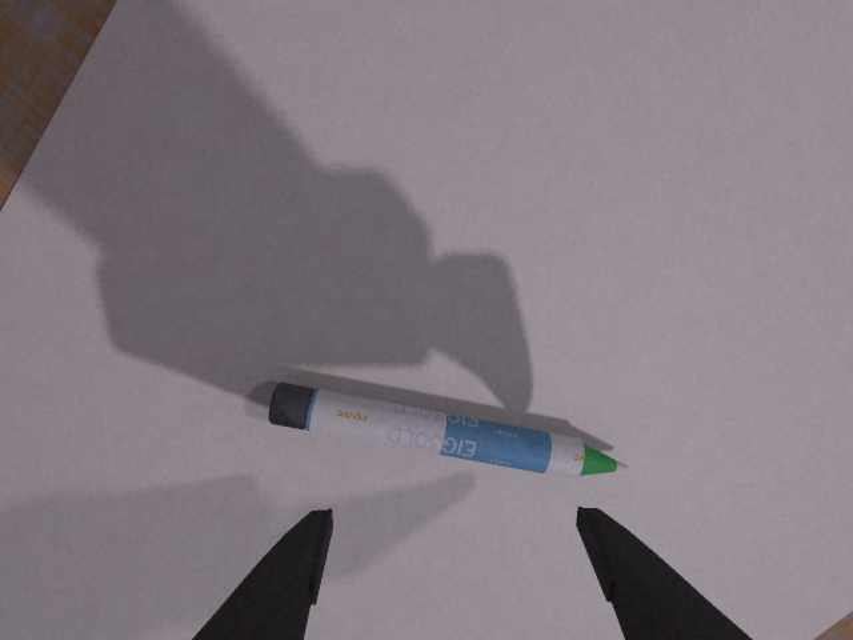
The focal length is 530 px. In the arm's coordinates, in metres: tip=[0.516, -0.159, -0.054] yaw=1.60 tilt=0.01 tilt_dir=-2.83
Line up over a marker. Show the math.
Marker: pixel (435, 432)
Going straight down, the gripper lands at: (449, 450)
Error right in the image: about -0.006 m
Error up in the image: about 0.015 m
Image right, in the arm's axes = (cos(yaw), sin(yaw)) = (cos(1.60), sin(1.60)) = (-0.029, 1.000)
Image up, in the arm's axes = (-sin(yaw), cos(yaw)) = (-1.000, -0.029)
Move = error right * image right + error up * image up = -0.006 * (-0.029, 1.000) + 0.015 * (-1.000, -0.029) = (-0.015, -0.006) m
Goal = tip + move = (0.516, -0.159) + (-0.015, -0.006) = (0.501, -0.165) m
Length of the move = sqrt((-0.015)^2 + (-0.006)^2) = 0.016 m
Lined up to begin with (within 0.02 m)? 0.016 < 0.02, so yes
